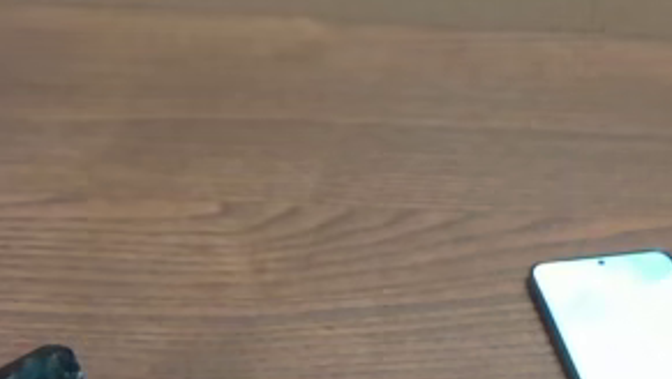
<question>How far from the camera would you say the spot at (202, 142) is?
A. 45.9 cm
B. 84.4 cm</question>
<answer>A</answer>
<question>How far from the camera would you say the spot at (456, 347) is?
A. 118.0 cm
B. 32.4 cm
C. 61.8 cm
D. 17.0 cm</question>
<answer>B</answer>
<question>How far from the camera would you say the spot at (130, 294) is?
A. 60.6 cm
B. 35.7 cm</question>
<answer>B</answer>
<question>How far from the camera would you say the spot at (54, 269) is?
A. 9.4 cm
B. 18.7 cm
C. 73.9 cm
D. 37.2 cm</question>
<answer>D</answer>
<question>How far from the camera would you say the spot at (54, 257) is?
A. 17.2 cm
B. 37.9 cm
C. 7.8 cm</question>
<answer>B</answer>
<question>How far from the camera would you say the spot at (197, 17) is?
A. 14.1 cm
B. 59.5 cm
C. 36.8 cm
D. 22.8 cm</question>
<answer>B</answer>
